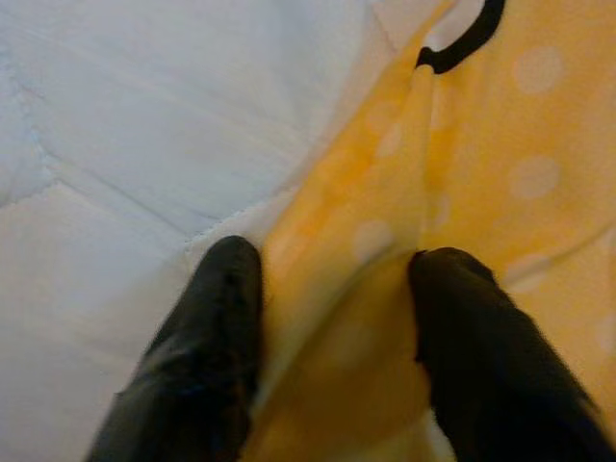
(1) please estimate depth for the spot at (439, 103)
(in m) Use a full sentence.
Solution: From where the picture was taken, the spot at (439, 103) is about 0.098 m away.
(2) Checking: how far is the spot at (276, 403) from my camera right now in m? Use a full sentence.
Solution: The spot at (276, 403) sits 0.084 m from the camera.
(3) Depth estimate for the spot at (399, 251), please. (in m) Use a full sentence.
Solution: From where the picture was taken, the spot at (399, 251) is about 0.092 m away.
